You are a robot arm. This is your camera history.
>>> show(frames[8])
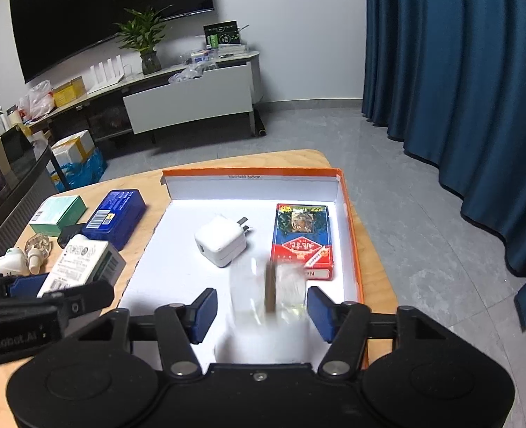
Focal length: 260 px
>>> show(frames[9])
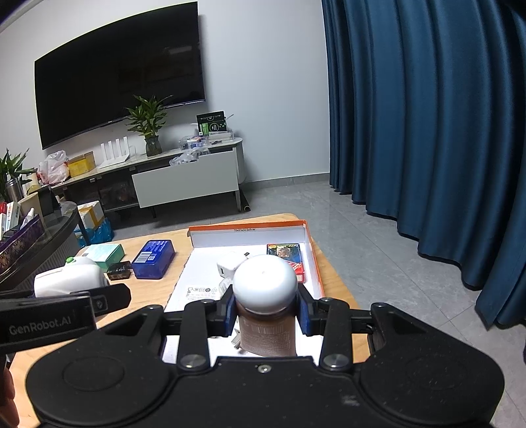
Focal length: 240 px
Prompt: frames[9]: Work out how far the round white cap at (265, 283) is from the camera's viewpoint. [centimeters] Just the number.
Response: 10.3

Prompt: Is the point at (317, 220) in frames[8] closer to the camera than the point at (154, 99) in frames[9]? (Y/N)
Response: Y

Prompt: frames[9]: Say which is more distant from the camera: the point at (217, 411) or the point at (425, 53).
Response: point at (425, 53)

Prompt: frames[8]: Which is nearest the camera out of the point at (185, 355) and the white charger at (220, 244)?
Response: point at (185, 355)

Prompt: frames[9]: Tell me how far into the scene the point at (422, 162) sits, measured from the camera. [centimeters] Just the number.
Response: 90.9

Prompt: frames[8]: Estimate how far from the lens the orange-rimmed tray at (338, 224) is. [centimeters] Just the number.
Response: 26.6

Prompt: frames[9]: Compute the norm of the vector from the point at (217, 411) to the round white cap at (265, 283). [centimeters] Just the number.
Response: 6.6

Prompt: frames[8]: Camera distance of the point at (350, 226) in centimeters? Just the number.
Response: 22.3

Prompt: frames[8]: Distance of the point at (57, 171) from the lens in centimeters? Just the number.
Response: 62.3

